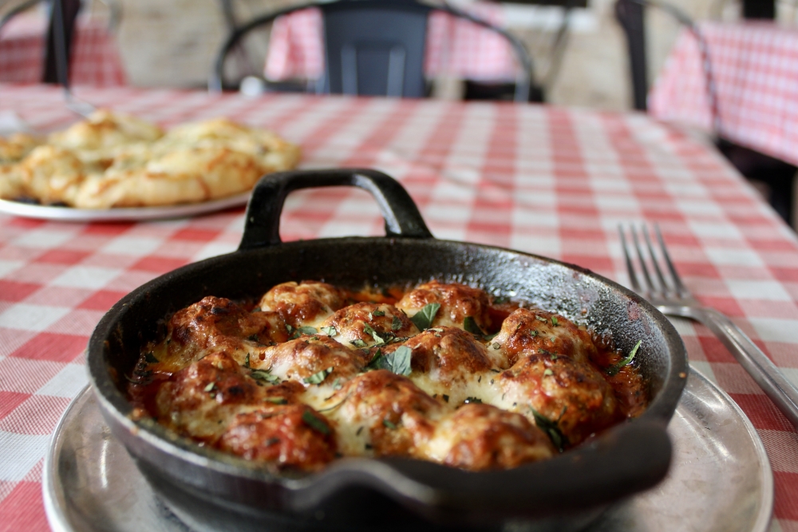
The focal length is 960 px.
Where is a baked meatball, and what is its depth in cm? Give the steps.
Position in the image: (219, 332)
Opposite edges: (161, 345), (284, 323)
Size in pixels = √((284 − 161)² + (345 − 323)²) = 125 px
True size ≈ 3.7 cm
Distance = focal length × true size / size in pixels = 960 × 3.7 / 125 = 28.4 cm
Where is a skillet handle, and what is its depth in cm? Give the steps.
Position in the image: (310, 179)
Opposite edges: (246, 206), (412, 201)
Size in pixels = √((412 − 246)² + (206 − 201)²) = 166 px
True size ≈ 5.9 cm
Distance = focal length × true size / size in pixels = 960 × 5.9 / 166 = 34.1 cm
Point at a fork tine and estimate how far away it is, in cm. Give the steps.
Position in the image: (670, 264)
Opposite edges: (653, 224), (684, 295)
Size in pixels = √((684 − 653)² + (295 − 224)²) = 77 px
True size ≈ 3.2 cm
Distance = focal length × true size / size in pixels = 960 × 3.2 / 77 = 39.9 cm
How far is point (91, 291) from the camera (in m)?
0.40
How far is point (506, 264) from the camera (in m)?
0.33
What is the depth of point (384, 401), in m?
0.24
